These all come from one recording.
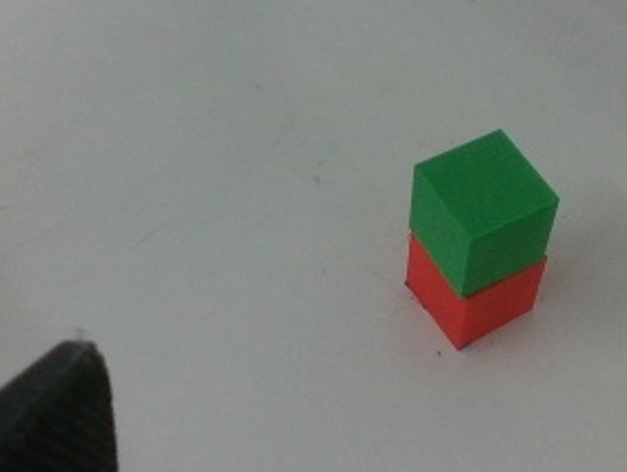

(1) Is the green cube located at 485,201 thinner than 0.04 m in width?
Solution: no
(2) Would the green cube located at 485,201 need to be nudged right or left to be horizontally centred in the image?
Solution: left
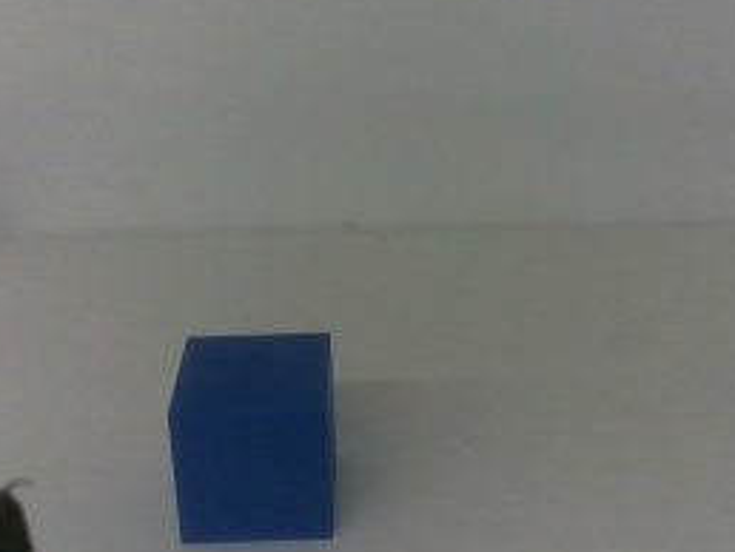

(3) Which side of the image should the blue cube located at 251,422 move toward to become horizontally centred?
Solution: right
